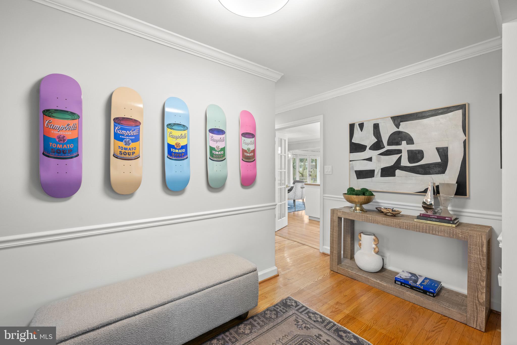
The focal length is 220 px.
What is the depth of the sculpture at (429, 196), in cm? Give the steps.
Endpoints: (432, 182), (427, 209)
Physical size ≈ 26.4 cm
Size in pixels = √((432 − 427)² + (209 − 182)²) = 27 px
Depth = focal length × physical size / size in pixels = 220 × 26.4 / 27 = 215.1 cm
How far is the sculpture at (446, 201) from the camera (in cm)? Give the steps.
Endpoints: (452, 183), (451, 219)
Physical size ≈ 32.9 cm
Size in pixels = √((452 − 451)² + (219 − 183)²) = 36 px
Depth = focal length × physical size / size in pixels = 220 × 32.9 / 36 = 201.1 cm
